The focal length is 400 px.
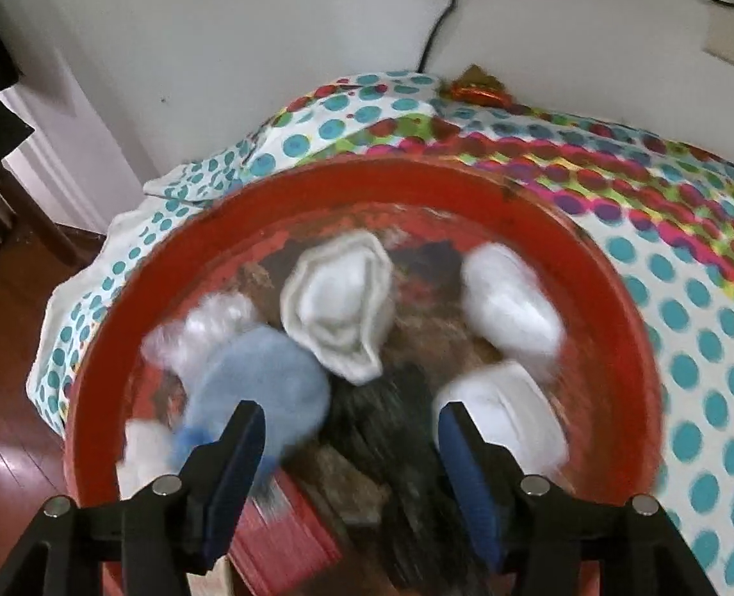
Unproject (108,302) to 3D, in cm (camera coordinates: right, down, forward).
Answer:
(-33.6, 0.5, 43.4)

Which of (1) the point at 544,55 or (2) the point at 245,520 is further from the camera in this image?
(1) the point at 544,55

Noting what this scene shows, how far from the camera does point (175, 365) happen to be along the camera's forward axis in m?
0.189

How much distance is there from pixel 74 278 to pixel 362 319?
22.61 inches

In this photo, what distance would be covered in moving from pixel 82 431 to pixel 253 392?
0.122m

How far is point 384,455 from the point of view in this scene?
0.158 meters

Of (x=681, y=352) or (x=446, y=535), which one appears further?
(x=681, y=352)

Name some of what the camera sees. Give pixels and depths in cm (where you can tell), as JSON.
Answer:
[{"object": "red basin", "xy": [633, 348], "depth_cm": 16.2}, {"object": "wooden floor", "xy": [5, 457]}]

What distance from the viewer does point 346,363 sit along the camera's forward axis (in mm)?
173

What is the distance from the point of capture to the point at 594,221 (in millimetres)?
253

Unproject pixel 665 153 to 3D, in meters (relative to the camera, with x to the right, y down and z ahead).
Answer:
(0.297, -0.144, 0.287)

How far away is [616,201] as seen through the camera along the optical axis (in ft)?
0.858

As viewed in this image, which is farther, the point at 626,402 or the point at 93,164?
the point at 93,164

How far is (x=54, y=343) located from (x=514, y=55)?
2.206ft

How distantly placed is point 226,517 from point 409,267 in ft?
0.657

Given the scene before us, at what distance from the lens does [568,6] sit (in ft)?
0.819

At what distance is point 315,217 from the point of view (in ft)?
0.955

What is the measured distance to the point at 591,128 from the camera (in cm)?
31.8
